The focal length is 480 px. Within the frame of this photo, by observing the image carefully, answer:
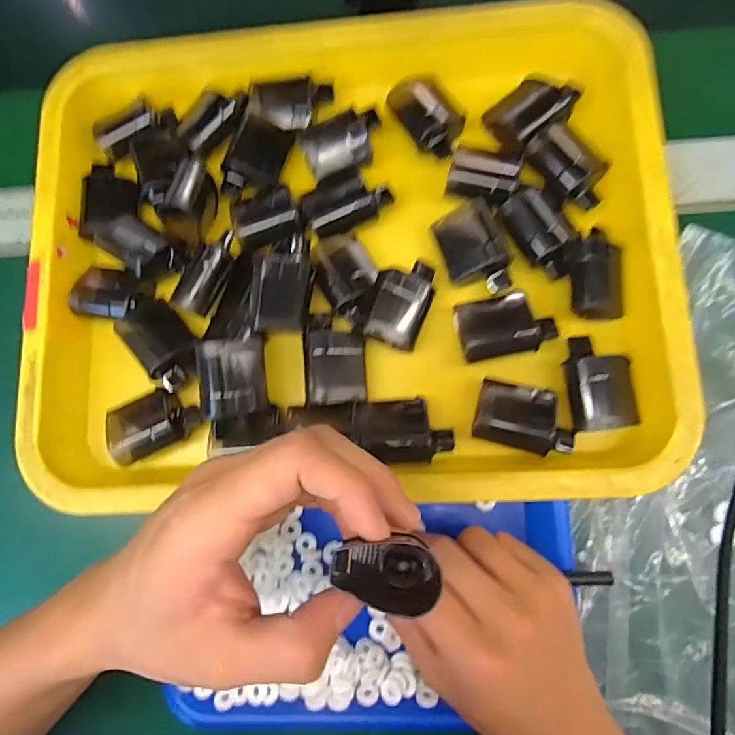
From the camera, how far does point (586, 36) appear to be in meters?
0.305

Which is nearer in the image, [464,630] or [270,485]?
[270,485]

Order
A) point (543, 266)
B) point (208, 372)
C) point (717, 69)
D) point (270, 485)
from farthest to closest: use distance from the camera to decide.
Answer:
point (717, 69)
point (543, 266)
point (208, 372)
point (270, 485)

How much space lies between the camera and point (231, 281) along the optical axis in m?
0.304

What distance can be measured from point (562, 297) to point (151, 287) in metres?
0.261

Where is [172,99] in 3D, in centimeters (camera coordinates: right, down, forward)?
(-13.6, -18.6, 33.7)

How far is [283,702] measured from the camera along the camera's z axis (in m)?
0.281

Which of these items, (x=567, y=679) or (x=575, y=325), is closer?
(x=567, y=679)

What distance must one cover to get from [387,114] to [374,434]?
211mm

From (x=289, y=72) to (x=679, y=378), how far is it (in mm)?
305

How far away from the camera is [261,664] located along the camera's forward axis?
153 mm

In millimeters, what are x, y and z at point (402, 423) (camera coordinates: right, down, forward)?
(19, 32, 276)

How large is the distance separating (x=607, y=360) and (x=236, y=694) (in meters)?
0.295

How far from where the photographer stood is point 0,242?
14.86 inches

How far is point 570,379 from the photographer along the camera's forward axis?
0.282m

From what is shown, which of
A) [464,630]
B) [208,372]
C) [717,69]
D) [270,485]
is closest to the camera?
[270,485]

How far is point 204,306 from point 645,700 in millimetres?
358

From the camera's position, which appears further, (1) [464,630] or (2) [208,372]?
(2) [208,372]

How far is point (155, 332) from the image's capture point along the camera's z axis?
316mm

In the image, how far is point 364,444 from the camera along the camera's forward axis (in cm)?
27.2

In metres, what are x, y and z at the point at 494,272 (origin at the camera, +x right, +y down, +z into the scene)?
(0.075, -0.057, 0.292)

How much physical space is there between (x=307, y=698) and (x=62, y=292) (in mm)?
290

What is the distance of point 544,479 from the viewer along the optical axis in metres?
0.258
